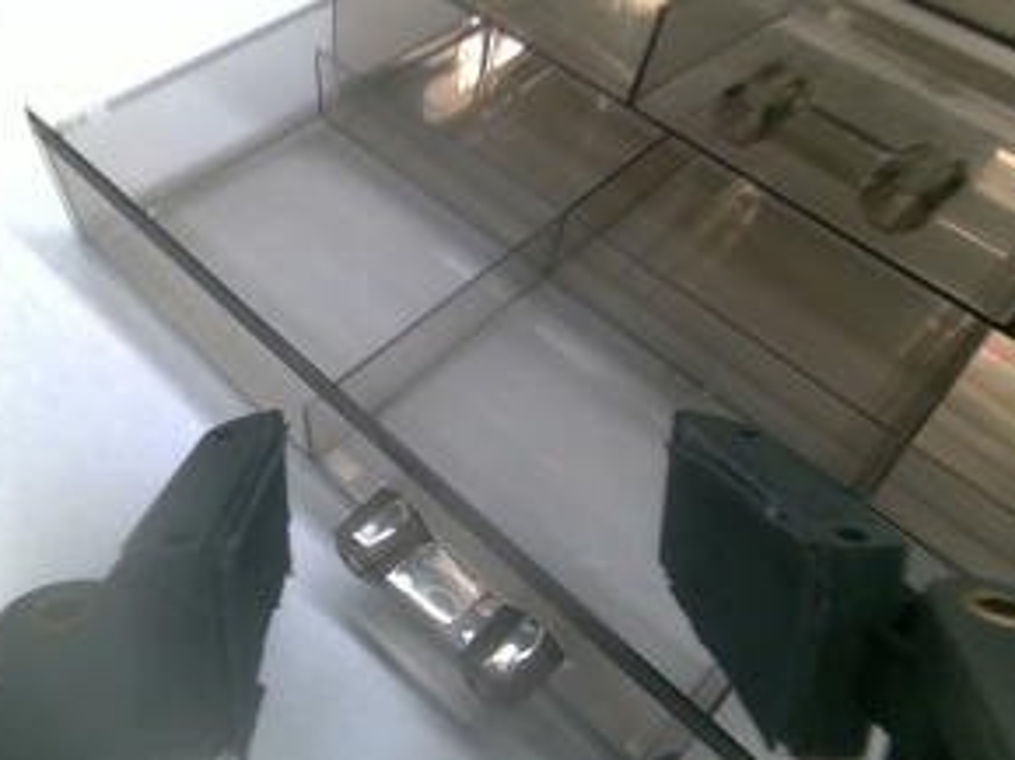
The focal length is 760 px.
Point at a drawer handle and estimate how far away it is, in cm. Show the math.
Pixel: (908, 176)
Edge pixels: (726, 89), (939, 204)
Apparent size = sqrt((939 - 726)**2 + (204 - 89)**2) = 242 px
Real size ~ 3.4 cm
Distance from the camera = focal length * real size / apparent size = 760 * 3.4 / 242 = 10.7 cm
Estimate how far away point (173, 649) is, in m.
0.067
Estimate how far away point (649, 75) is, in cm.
13.3
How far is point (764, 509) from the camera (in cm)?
7.1
